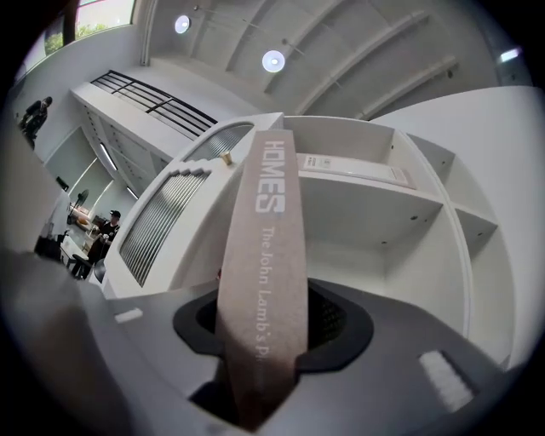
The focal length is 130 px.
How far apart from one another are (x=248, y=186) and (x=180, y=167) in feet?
1.038

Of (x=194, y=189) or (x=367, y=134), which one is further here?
(x=367, y=134)

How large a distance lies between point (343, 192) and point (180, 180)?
0.356 m

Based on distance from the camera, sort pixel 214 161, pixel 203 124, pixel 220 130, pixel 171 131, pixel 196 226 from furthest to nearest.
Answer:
pixel 203 124, pixel 171 131, pixel 220 130, pixel 214 161, pixel 196 226

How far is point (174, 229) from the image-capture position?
0.556 ft

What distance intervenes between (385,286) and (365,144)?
0.459 metres

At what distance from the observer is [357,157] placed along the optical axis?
414 millimetres

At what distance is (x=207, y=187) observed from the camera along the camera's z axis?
0.208 m

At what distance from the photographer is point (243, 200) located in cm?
9.0

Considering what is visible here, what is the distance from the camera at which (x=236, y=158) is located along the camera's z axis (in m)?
0.242

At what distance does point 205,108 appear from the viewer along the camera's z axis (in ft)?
7.120

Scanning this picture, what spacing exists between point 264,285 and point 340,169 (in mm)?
216

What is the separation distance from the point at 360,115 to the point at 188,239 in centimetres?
447.8

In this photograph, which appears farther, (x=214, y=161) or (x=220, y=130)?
(x=220, y=130)

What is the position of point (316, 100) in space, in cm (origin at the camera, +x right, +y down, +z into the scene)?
(115.9, -312.9, 271.7)

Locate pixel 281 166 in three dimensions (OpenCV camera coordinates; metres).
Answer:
(0.006, -0.041, 0.104)

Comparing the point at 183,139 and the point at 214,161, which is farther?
the point at 183,139

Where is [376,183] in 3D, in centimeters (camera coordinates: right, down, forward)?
(16.6, -5.2, 17.2)

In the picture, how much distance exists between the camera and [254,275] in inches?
2.64

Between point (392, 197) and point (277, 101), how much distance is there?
4144 mm

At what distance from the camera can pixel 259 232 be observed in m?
0.080

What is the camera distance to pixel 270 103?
2.939 metres

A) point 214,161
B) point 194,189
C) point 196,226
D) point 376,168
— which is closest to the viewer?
point 196,226
